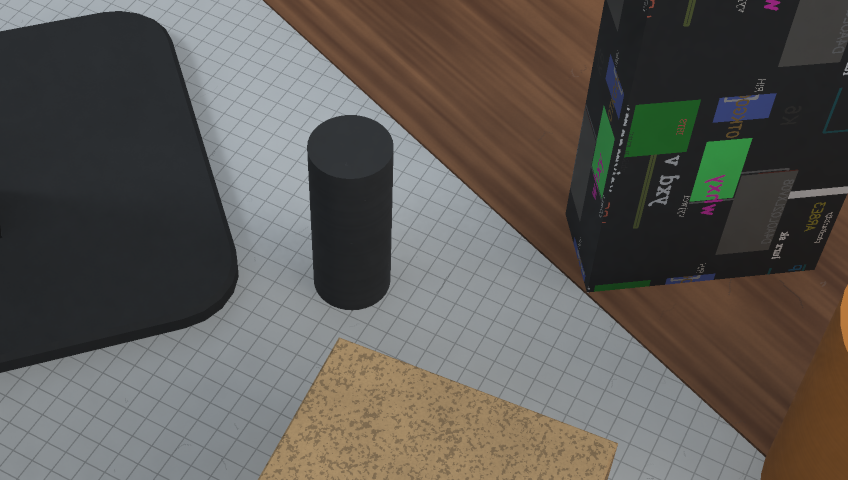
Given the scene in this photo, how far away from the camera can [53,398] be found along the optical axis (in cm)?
47.3

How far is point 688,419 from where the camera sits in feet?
1.562

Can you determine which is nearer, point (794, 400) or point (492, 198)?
point (794, 400)

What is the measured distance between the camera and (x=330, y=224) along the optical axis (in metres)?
0.463

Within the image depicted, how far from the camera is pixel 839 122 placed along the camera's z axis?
450mm

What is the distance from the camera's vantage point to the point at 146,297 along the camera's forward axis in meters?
0.489

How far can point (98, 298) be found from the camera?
0.488 metres

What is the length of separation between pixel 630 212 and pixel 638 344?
2.13 inches

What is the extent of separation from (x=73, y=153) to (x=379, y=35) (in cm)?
14.5

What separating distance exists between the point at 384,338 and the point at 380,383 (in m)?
0.071

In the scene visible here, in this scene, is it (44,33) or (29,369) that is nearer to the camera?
(29,369)

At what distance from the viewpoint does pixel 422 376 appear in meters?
0.425

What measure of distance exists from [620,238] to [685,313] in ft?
0.145

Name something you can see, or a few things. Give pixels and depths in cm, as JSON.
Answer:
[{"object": "cylinder", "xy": [351, 210], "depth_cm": 45.5}]

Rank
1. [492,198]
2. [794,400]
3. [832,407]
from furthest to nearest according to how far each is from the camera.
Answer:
[492,198] → [794,400] → [832,407]

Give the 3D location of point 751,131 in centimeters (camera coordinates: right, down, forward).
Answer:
(10.9, -3.6, 44.7)

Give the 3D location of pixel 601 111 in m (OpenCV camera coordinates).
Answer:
(0.061, -0.044, 0.461)

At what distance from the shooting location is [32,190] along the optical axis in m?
0.518
